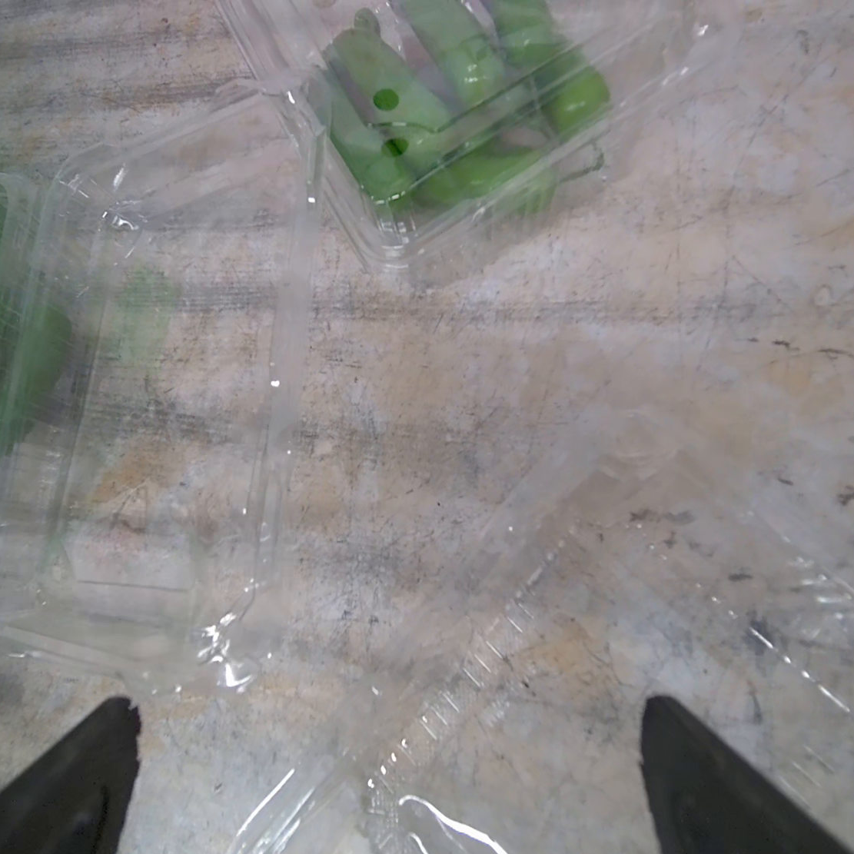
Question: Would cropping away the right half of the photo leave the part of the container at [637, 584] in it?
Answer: no

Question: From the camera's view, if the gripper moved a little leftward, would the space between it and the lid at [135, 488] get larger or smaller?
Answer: smaller

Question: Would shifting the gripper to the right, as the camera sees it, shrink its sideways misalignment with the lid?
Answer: no

